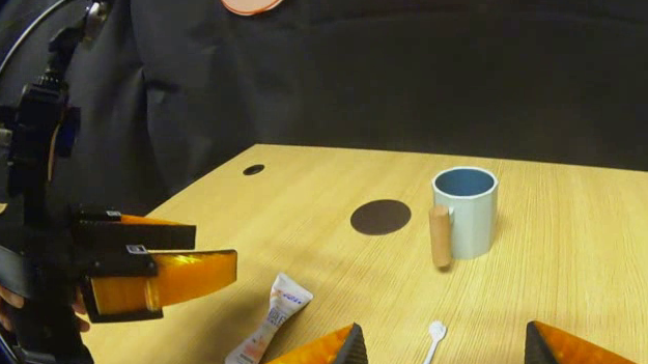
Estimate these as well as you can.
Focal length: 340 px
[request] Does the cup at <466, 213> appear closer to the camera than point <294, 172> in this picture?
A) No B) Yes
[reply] B)
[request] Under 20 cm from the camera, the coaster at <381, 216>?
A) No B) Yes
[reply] A)
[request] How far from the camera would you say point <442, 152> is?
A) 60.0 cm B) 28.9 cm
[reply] A)
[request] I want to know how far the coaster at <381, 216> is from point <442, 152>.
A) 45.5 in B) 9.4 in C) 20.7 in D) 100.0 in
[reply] B)
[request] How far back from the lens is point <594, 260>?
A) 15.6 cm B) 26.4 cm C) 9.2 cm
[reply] B)
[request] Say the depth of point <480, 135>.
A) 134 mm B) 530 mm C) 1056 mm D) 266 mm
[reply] B)
